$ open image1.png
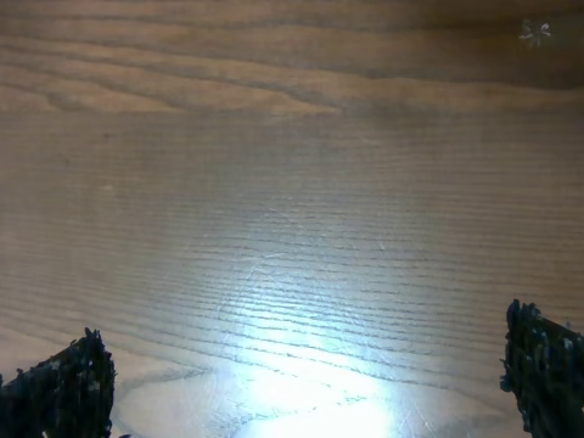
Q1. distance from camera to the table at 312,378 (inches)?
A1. 10.4

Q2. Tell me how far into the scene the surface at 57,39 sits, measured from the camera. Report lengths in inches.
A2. 10.8

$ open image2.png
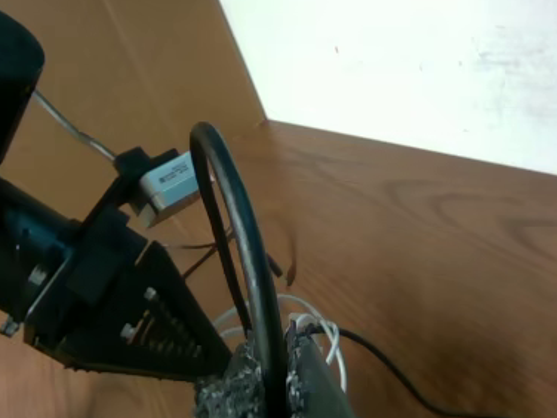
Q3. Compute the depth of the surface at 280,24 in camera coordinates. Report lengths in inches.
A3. 35.0

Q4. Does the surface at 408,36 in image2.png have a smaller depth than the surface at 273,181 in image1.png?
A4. no

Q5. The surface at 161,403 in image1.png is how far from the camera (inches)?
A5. 11.5

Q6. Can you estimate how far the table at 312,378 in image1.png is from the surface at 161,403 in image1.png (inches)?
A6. 4.6

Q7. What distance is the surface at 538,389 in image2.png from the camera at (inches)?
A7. 14.7

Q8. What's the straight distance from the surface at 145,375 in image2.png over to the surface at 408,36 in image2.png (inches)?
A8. 22.4

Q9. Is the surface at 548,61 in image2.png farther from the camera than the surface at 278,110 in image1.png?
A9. yes

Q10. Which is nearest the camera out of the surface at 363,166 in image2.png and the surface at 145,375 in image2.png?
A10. surface at 145,375 in image2.png

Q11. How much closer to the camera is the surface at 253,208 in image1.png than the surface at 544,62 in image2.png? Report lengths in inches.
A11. 10.0

